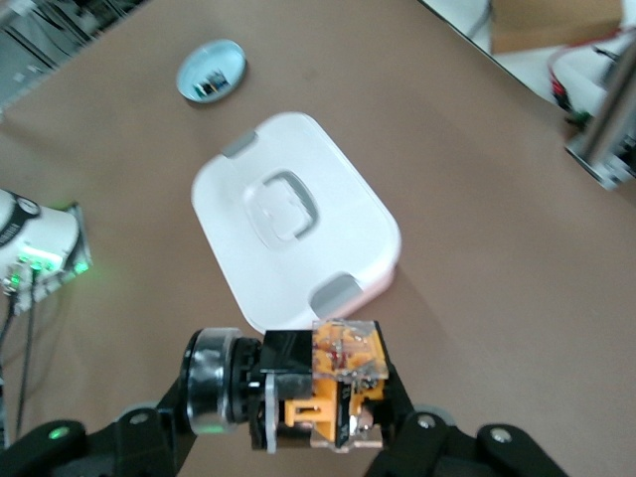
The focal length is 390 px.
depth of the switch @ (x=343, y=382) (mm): 119
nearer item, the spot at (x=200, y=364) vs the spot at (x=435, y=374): spot at (x=200, y=364)
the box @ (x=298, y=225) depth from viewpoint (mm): 537
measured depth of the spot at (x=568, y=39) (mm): 683
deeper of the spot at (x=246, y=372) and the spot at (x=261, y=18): spot at (x=261, y=18)
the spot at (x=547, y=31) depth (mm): 679
